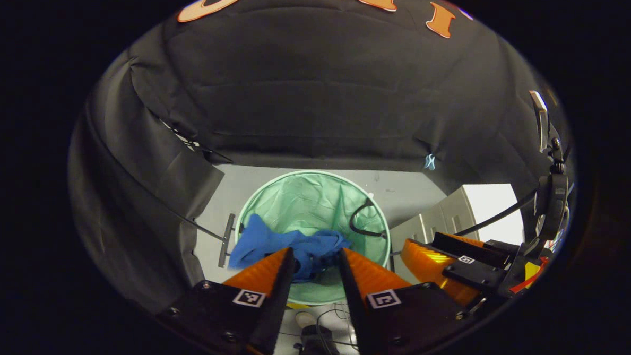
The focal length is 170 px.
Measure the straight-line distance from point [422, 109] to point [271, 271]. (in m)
~0.830m.
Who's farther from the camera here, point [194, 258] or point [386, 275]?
Point [194, 258].
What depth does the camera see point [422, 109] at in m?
~0.596m.
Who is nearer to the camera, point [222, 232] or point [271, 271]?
Point [271, 271].
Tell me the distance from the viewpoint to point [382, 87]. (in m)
~0.535m.
